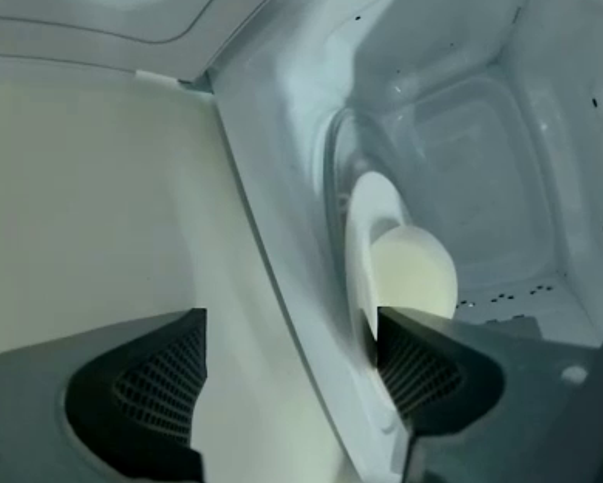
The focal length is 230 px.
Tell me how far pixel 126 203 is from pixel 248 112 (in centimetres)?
7.3

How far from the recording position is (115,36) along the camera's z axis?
0.181 feet

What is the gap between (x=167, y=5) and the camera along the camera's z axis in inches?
2.07

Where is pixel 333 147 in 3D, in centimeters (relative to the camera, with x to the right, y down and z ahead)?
(2.0, -5.8, 13.5)

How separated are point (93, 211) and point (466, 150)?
0.365 m

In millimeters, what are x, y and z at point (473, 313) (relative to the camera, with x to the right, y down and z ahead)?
(218, 100, 262)

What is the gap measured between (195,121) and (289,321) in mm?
141

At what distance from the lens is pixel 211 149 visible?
128 millimetres

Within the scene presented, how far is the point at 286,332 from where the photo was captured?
0.505 ft

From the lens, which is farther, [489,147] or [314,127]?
[489,147]

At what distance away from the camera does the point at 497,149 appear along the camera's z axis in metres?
0.229

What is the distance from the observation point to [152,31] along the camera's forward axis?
0.062 meters

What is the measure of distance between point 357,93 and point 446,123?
0.501 feet

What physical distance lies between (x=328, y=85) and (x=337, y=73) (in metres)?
0.013

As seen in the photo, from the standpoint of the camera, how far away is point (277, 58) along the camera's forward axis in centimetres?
9.7

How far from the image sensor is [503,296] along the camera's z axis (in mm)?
251

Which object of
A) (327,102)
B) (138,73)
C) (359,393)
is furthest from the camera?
(327,102)

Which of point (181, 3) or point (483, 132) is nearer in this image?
point (181, 3)

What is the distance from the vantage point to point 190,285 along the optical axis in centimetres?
11.0

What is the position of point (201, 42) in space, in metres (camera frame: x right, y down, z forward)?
(-0.047, -0.090, 0.078)

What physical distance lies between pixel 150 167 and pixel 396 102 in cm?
29.2

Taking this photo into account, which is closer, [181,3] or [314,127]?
[181,3]

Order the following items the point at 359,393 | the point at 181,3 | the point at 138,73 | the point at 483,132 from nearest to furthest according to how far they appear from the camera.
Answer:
the point at 181,3
the point at 138,73
the point at 359,393
the point at 483,132
